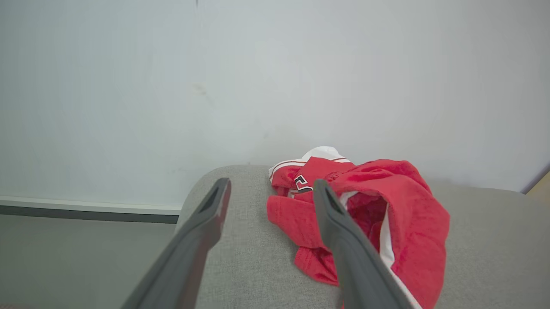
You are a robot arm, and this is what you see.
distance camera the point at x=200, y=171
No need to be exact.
57 centimetres

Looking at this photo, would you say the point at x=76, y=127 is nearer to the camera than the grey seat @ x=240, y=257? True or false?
False

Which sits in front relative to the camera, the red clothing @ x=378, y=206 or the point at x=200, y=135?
The red clothing @ x=378, y=206

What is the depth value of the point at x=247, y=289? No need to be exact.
22 centimetres

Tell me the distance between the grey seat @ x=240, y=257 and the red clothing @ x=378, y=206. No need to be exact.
17 centimetres

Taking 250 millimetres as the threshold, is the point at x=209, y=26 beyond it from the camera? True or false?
True

